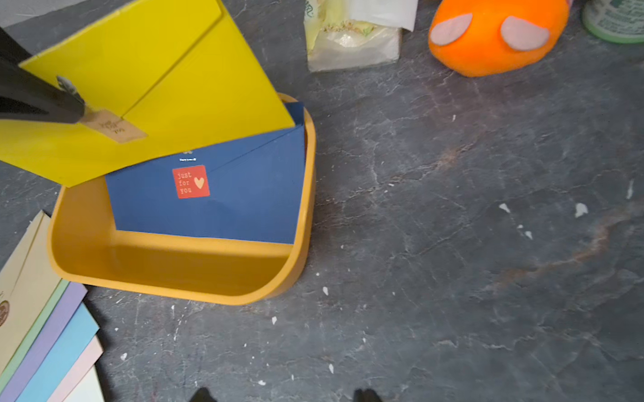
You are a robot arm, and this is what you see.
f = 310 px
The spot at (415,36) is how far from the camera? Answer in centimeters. 33.0 centimeters
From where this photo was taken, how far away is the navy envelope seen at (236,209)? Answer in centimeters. 25.2 centimeters
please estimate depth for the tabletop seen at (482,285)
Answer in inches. 9.4 inches
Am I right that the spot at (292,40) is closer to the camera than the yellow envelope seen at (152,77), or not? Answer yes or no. no
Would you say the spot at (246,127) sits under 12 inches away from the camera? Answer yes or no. yes
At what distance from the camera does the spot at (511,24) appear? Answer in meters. 0.241 meters
